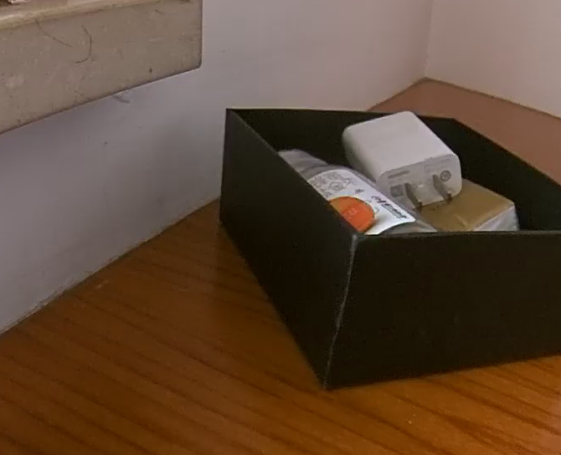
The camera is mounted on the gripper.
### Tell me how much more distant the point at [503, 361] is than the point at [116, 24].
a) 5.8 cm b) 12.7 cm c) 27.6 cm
a) 5.8 cm

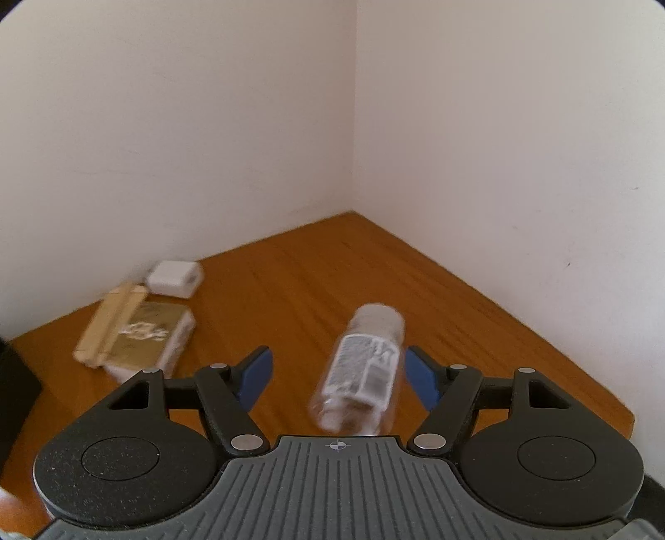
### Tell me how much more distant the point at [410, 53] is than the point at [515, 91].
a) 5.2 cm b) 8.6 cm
a) 5.2 cm

